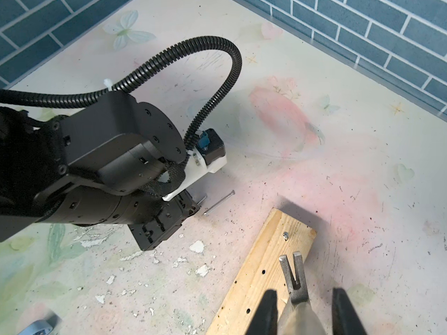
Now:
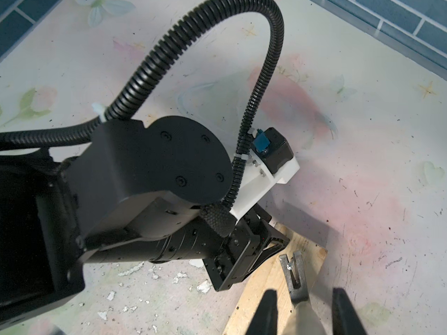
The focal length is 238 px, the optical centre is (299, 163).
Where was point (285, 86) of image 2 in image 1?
[280, 101]
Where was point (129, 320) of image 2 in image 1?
[127, 303]
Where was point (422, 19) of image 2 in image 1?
[390, 55]
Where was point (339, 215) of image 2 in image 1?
[327, 207]
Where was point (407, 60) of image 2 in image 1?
[379, 86]
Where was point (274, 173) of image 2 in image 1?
moved
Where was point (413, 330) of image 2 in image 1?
[395, 309]
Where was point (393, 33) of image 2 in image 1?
[368, 67]
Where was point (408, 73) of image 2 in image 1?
[381, 95]
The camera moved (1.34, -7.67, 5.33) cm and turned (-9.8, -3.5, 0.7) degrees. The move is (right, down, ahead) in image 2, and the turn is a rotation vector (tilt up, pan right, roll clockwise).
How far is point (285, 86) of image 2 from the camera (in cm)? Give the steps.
In image 1: (280, 101)
Lens distortion: small, but non-square pixels can throw off triangulation
Depth by eye ≈ 41.9 cm
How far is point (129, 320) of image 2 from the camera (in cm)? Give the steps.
In image 1: (127, 303)
Lens distortion: small, but non-square pixels can throw off triangulation
Depth by eye ≈ 33.5 cm
